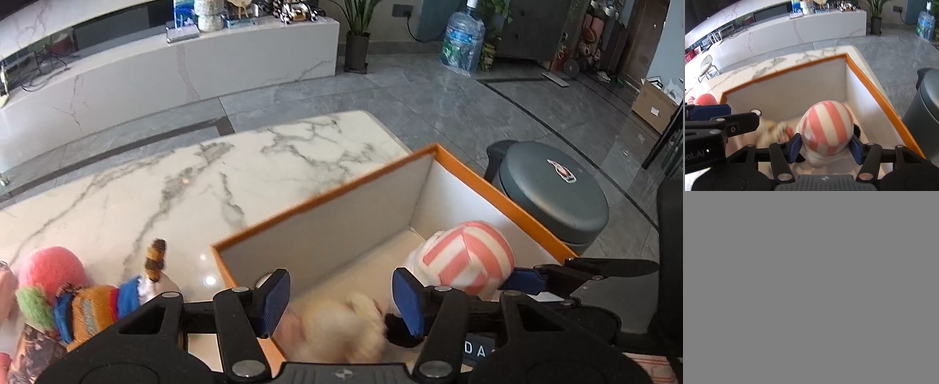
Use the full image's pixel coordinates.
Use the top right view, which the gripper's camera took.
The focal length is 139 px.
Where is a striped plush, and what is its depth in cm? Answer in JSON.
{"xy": [826, 127], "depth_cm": 10.7}
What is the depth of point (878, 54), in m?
1.150
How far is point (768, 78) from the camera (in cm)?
19.1
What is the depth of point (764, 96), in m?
0.213
